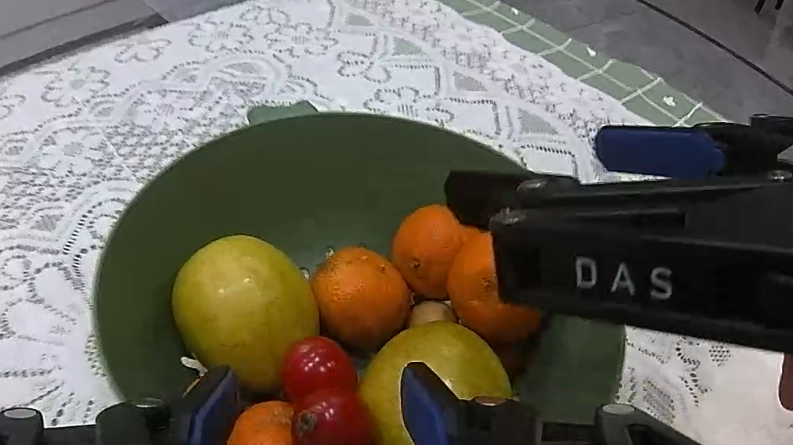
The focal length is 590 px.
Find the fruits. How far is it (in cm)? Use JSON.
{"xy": [315, 342], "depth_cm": 21.4}
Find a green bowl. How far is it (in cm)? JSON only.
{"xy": [283, 178], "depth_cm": 27.5}
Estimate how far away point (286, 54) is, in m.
0.48
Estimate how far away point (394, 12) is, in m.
0.55
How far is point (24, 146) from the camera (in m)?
0.38
